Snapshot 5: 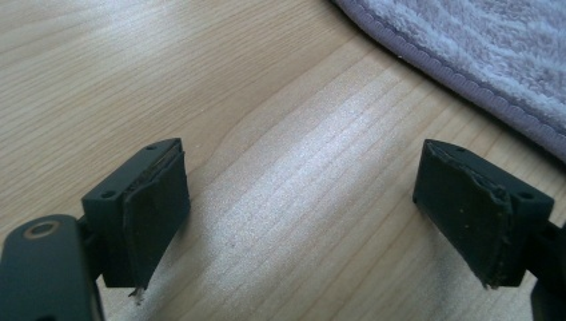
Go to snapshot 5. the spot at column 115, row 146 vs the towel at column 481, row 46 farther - The towel at column 481, row 46
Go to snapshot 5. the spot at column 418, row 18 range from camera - 15 centimeters
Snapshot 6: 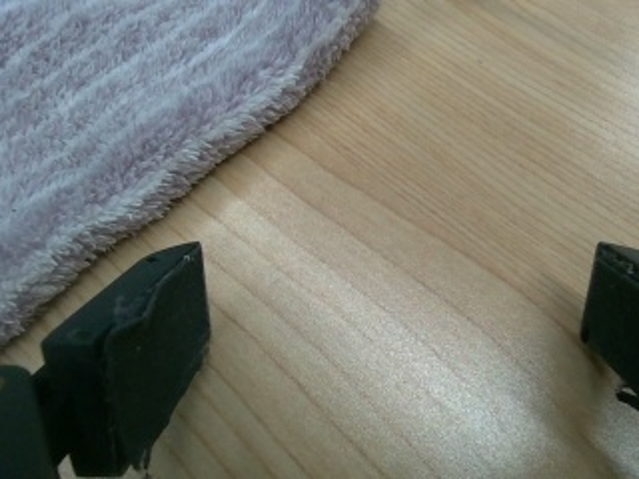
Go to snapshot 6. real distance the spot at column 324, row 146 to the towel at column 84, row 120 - 7 centimeters
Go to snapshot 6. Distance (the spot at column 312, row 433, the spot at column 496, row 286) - 5 centimeters
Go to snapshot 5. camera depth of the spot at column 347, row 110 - 12 centimeters
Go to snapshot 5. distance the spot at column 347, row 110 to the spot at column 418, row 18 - 7 centimeters
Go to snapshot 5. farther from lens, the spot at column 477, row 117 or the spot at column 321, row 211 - The spot at column 477, row 117
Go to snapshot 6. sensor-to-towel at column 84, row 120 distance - 13 centimeters
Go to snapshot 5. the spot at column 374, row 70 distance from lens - 13 centimeters
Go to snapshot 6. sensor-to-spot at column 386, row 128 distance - 13 centimeters
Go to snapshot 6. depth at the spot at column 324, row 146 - 13 centimeters
